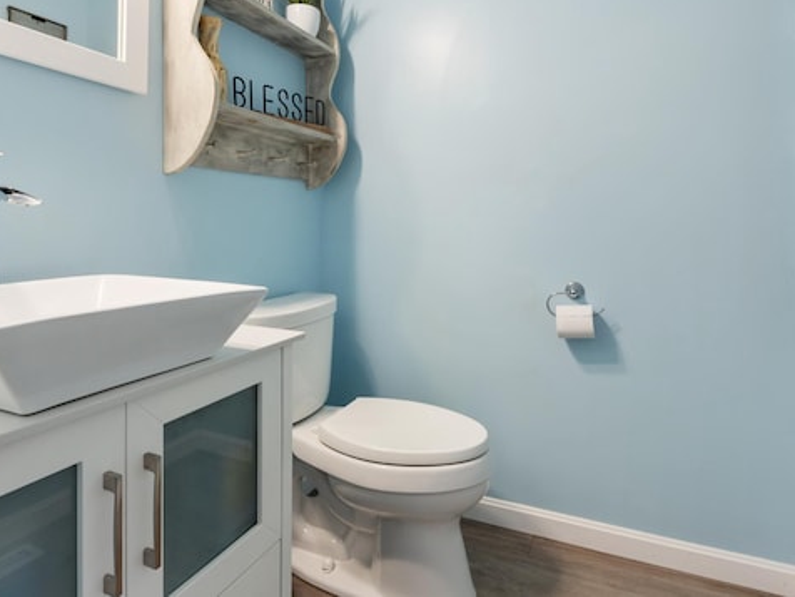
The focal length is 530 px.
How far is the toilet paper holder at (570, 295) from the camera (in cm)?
170.0
